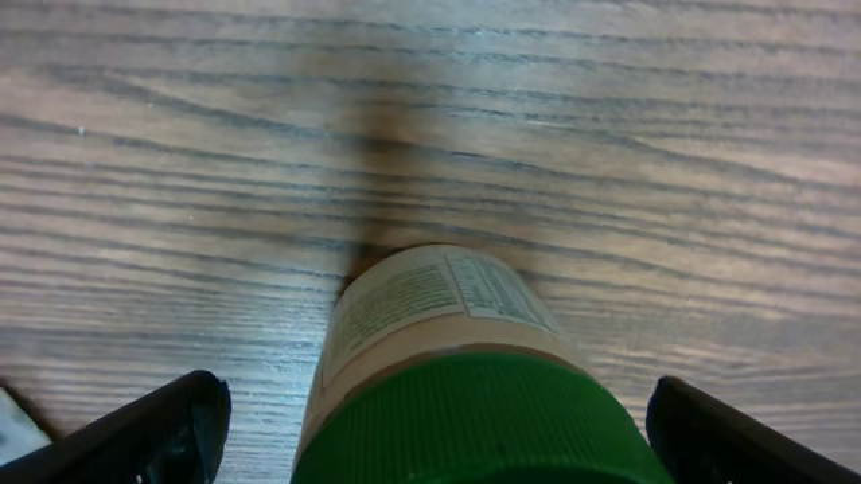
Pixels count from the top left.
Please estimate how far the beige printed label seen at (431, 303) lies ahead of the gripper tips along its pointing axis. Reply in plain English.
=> Measured along the approach axis, the fingertips are short of the beige printed label seen at (431, 303) by 9 millimetres.
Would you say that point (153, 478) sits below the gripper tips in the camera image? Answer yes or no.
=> Yes.
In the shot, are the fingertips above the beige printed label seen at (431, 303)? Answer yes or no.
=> No.
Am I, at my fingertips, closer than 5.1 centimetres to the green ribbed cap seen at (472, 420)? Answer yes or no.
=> yes
